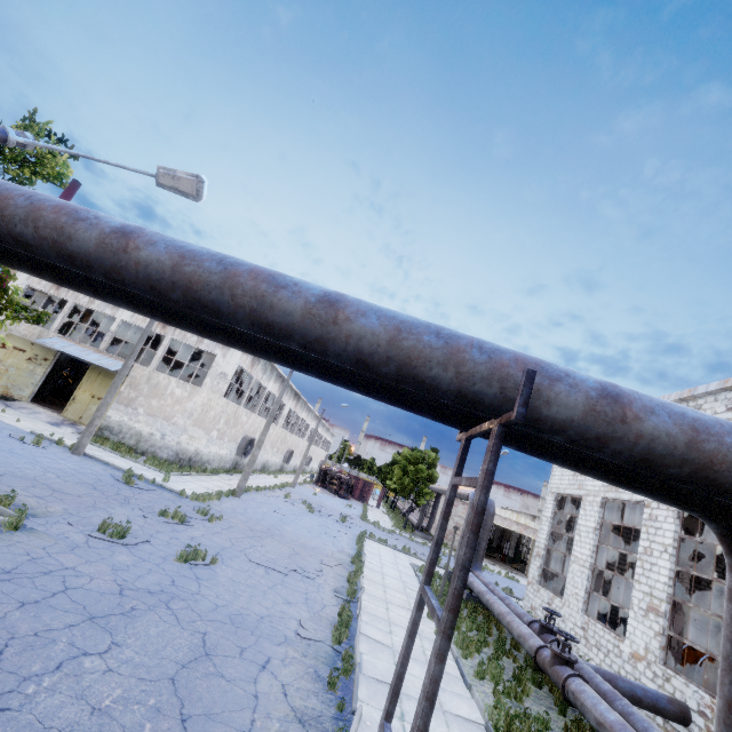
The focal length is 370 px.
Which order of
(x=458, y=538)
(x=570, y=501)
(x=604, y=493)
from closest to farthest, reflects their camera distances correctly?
(x=604, y=493) < (x=570, y=501) < (x=458, y=538)

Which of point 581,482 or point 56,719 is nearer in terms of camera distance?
point 56,719

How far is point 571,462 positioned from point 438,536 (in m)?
1.49

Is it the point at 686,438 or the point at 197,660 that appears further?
the point at 197,660

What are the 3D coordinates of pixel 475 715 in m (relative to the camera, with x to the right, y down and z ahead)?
(2.43, 7.77, 8.14)

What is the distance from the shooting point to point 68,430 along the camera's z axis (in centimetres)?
2272

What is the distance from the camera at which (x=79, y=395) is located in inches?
987

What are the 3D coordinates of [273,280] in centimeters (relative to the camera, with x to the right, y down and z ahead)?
(-74, -69, 296)

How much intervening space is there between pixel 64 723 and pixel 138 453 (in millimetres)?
22424

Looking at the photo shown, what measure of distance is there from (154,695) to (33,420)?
23795mm

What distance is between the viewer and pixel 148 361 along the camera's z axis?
4475cm

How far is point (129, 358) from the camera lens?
1903 centimetres

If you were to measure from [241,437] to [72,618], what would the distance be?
2641 centimetres

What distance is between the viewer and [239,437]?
3161 centimetres

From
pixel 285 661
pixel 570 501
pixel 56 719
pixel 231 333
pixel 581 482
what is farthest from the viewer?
pixel 570 501

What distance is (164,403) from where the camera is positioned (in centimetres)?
2486

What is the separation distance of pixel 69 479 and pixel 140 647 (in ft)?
33.9

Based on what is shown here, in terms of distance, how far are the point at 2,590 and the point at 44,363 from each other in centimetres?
2521

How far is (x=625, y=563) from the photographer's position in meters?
21.5

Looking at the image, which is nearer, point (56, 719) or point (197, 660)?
point (56, 719)

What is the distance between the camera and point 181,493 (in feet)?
57.6

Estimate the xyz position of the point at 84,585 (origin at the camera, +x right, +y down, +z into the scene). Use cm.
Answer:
(-579, 450, 751)

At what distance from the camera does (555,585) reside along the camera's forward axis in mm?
21156
